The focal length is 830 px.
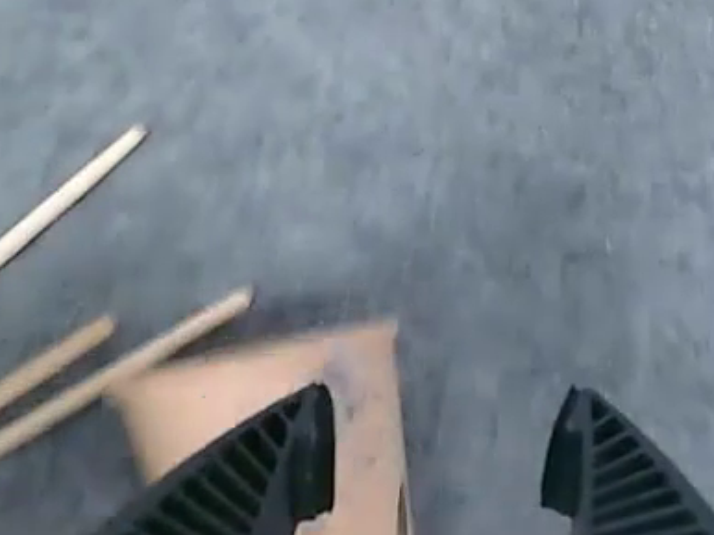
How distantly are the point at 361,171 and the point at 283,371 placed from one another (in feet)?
0.340

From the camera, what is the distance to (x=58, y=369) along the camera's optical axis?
0.243 m

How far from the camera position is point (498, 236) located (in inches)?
10.99

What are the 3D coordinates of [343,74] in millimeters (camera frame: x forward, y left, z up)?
(279, 5, 64)

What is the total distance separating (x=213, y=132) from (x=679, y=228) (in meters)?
0.165

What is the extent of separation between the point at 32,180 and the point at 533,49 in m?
0.172

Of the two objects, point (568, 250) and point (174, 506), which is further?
point (568, 250)

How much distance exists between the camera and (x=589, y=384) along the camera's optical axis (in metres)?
0.275

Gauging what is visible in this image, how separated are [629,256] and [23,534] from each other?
209 millimetres

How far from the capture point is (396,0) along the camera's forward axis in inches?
11.36

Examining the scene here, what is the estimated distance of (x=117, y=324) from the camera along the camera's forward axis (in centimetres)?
24.9

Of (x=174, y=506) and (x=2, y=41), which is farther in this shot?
(x=2, y=41)

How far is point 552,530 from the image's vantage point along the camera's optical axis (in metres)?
0.263

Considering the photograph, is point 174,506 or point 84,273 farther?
point 84,273

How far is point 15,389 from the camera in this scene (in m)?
0.238

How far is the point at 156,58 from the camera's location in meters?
0.268

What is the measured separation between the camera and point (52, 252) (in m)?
0.250

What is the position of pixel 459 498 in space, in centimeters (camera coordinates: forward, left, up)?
(25.9, -3.2, -7.3)

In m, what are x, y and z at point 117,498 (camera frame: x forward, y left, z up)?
(0.239, 0.067, -0.065)

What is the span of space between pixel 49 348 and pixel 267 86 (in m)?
0.105

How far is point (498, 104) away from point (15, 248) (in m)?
0.161
